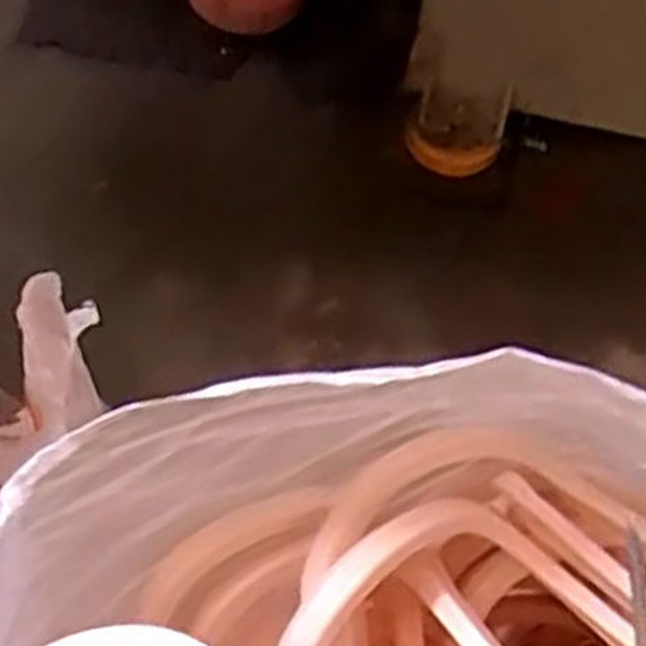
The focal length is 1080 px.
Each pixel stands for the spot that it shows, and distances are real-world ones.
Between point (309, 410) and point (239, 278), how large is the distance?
946 mm

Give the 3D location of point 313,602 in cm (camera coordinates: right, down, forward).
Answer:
(-0.5, 12.8, 49.6)

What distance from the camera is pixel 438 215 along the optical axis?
1.437 m

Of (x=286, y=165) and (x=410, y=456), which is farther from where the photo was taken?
(x=286, y=165)

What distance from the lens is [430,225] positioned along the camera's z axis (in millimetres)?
1434

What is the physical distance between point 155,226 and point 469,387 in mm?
1012

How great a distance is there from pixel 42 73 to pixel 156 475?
1.055 meters

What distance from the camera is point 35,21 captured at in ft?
4.626

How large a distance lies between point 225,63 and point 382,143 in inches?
9.43

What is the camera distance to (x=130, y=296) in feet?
4.615

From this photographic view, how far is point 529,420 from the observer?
1.731 ft

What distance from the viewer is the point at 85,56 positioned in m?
1.429

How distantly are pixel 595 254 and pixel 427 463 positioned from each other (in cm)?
96.6

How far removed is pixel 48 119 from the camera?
143.4 centimetres

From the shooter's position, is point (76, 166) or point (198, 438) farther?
point (76, 166)

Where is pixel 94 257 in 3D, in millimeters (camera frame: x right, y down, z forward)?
(-303, -87, 1415)

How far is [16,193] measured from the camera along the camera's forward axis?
1.419 metres

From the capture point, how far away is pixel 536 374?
0.445 metres

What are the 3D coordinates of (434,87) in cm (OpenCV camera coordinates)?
(14.3, -30.4, 141.8)

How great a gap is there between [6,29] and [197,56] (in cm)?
25.5
